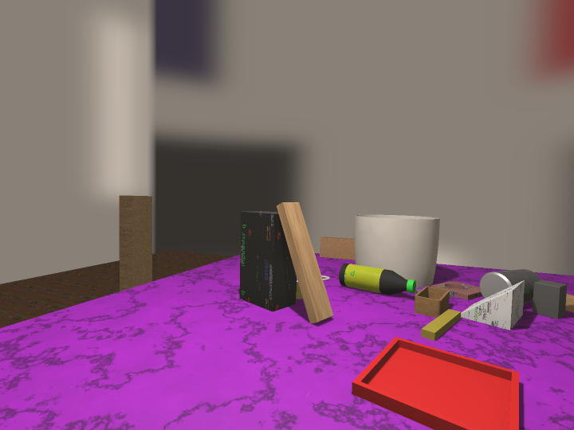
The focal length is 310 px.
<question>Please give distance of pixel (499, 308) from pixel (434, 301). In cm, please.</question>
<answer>10.6 cm</answer>
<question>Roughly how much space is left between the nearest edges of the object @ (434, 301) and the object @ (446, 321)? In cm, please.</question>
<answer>0.7 cm</answer>
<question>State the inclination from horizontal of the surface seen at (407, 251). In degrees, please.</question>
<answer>88 degrees</answer>
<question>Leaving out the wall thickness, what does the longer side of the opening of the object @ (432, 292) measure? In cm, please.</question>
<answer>8.8 cm</answer>
